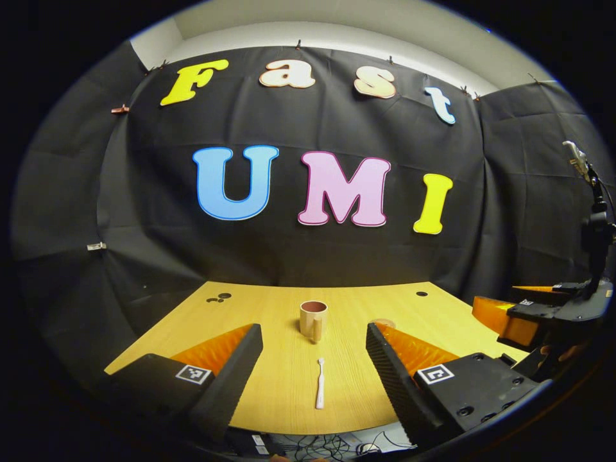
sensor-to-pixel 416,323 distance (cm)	54.4
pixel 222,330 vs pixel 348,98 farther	pixel 348,98
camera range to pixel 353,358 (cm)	39.7
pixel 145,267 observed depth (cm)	68.6
